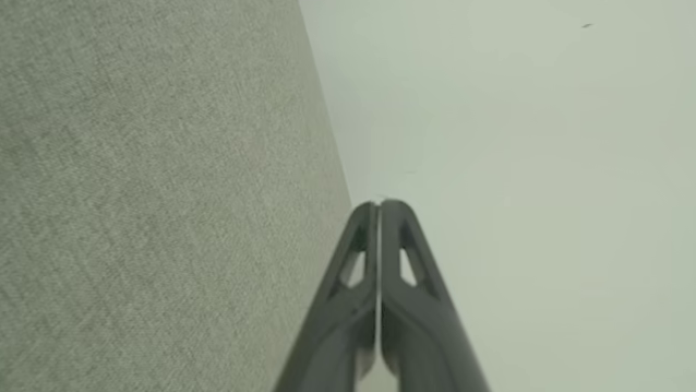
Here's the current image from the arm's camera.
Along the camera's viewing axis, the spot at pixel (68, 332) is 17.0 centimeters out.
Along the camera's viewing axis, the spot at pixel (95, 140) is 18.9 centimeters out.
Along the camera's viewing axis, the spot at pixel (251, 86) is 30.7 centimeters out.
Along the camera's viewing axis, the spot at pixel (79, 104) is 18.4 centimeters out.
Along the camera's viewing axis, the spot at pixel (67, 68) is 18.1 centimeters out.
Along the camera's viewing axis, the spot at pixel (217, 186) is 26.3 centimeters out.
